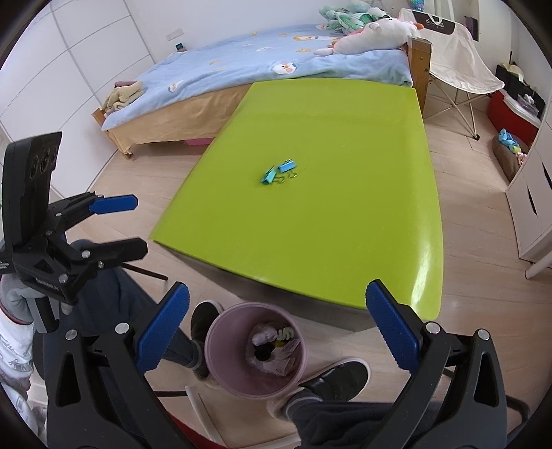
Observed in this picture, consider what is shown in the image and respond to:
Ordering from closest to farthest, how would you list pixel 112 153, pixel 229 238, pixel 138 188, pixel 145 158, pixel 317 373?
pixel 229 238
pixel 317 373
pixel 138 188
pixel 145 158
pixel 112 153

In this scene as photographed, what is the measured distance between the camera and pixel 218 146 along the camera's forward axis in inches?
16.46

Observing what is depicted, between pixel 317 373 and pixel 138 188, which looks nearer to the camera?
pixel 317 373

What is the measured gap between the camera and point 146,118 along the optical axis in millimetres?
907

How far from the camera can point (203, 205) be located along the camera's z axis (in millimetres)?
334

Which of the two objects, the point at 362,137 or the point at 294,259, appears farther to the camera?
the point at 362,137

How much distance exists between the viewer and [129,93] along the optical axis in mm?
953

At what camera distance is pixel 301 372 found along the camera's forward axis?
0.313 metres

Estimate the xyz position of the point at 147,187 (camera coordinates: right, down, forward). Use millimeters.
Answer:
(-774, -220, 1099)

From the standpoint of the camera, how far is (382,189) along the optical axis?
0.276 metres

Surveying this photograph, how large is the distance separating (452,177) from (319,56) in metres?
0.727

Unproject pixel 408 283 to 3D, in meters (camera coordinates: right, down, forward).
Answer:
(0.153, 0.069, 0.202)

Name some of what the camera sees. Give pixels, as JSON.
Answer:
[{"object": "folding chair", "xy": [455, 59]}]

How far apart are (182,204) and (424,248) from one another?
0.380 meters

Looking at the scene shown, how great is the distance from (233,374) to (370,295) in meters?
0.441

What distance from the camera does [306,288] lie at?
0.229 m

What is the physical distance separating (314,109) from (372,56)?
333 millimetres

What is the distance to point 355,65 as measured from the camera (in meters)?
0.465
